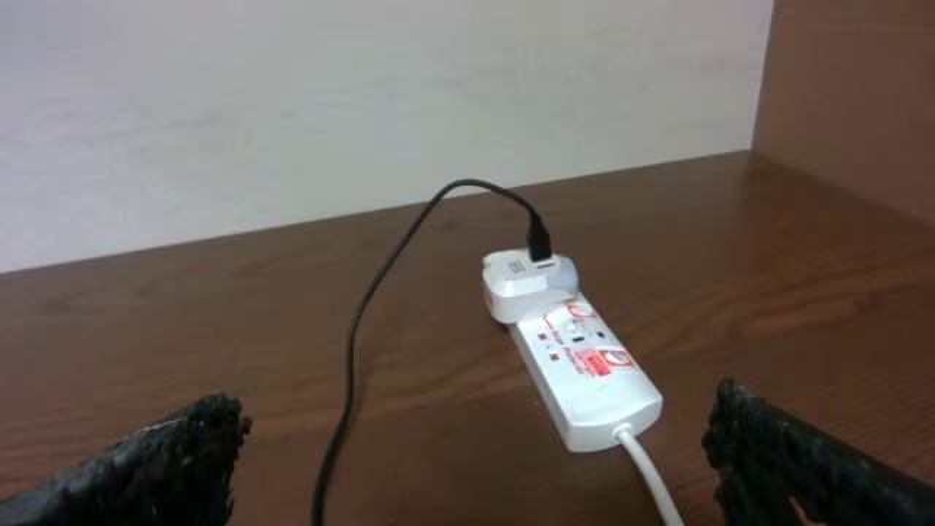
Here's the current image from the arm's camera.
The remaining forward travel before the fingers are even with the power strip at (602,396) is 15 cm.
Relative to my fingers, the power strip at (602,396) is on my right.
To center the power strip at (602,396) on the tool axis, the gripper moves 8 cm right and 12 cm down.
